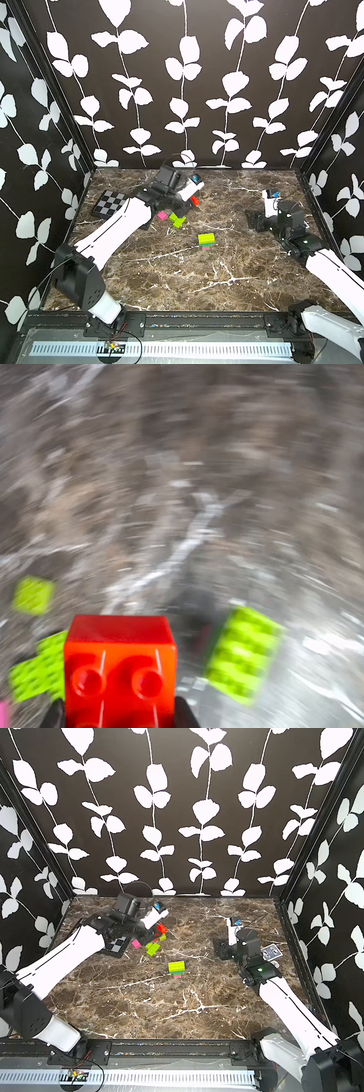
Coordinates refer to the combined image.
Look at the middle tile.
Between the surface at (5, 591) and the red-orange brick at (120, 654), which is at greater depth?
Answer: The surface at (5, 591) is the farther one.
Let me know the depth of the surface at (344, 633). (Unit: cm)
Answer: The camera is 34.0 cm from the surface at (344, 633).
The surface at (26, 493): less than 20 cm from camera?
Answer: No.
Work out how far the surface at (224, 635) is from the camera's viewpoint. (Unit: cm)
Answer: 24.7 cm.
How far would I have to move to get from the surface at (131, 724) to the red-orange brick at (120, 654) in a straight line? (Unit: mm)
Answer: It comes to 19 mm.
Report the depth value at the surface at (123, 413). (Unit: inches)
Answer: 14.8 in or so.
